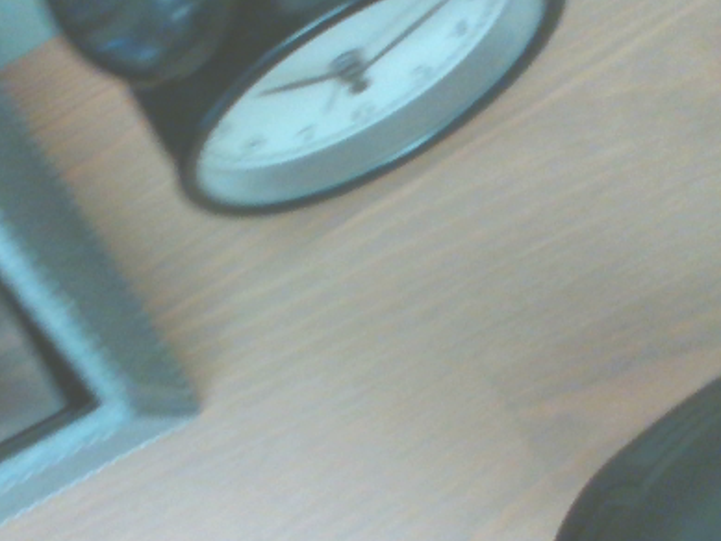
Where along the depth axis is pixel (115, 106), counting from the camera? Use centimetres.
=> approx. 30.3 centimetres
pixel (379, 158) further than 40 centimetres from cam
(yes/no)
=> no
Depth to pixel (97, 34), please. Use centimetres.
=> approx. 19.5 centimetres
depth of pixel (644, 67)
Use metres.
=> approx. 0.296 metres
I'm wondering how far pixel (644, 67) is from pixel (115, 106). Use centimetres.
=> approx. 13.9 centimetres
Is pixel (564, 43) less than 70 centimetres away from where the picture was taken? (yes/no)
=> yes
